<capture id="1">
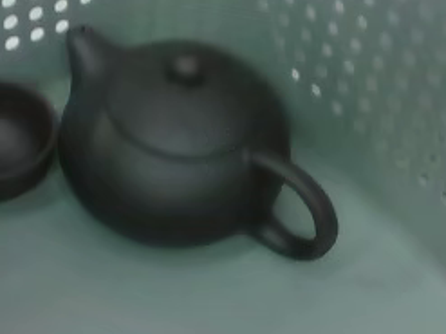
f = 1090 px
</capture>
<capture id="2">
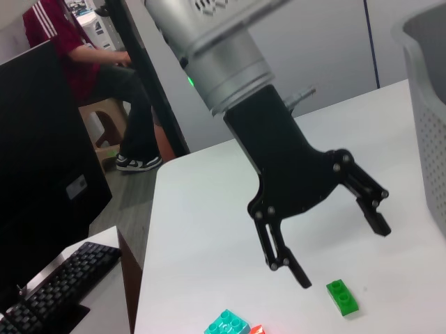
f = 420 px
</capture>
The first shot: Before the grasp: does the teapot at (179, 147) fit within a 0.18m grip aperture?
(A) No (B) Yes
B
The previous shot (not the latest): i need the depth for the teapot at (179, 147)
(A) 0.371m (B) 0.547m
A
